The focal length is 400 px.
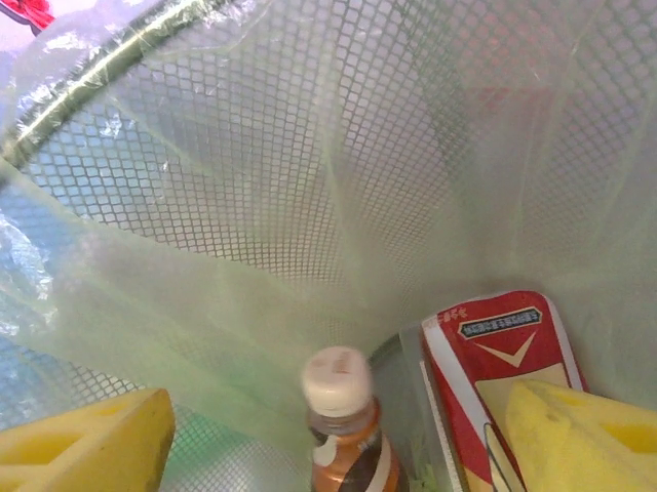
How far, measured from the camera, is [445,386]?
0.189m

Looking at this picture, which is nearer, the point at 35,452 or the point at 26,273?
the point at 35,452

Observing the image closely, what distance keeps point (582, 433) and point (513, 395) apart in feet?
0.079

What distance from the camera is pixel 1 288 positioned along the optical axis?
11.9 cm

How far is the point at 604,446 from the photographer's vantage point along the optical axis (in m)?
0.062

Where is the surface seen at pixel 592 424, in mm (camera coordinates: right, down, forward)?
(45, 31, 68)

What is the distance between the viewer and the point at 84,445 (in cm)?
6.6

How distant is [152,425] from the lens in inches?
3.33

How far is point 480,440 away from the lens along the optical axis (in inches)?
6.85

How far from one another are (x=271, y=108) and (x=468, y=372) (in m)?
0.143

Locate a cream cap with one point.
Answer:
(340, 410)

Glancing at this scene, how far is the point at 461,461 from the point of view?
18.0 cm

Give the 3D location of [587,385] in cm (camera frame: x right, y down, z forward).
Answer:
(11.4, 6.2, 17.6)

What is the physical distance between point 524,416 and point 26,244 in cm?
14.2

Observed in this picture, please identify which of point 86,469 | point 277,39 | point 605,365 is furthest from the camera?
point 605,365

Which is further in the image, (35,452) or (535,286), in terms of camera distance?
(535,286)

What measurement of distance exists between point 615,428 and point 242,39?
114mm

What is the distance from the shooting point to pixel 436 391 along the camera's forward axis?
0.643ft
